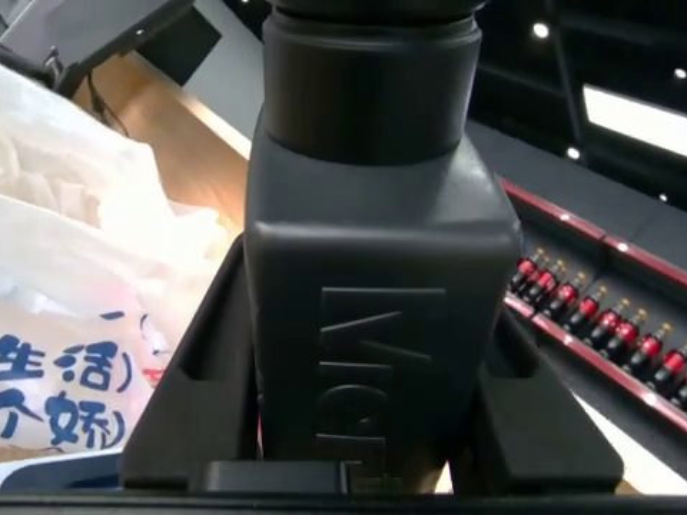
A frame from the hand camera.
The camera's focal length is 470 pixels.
Prompt: If I'm looking through this camera, how far away is point (234, 315) in inches? Return JSON.
Response: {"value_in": 3.6}

Prompt: If I'm looking through this camera, how far away is point (379, 108) in inches? Return JSON.
Response: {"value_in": 2.5}

Prompt: If I'm looking through this camera, how far away is point (371, 296) in inches? Return JSON.
Response: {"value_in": 2.5}

Prompt: If I'm looking through this camera, how far away is point (291, 281) in inches? Return JSON.
Response: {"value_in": 2.4}

Prompt: If I'm looking through this camera, how far away is point (67, 281) in inches? Return JSON.
Response: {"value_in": 7.4}

Prompt: If I'm looking through this camera, how far away is point (390, 268) in inches? Return JSON.
Response: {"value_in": 2.4}

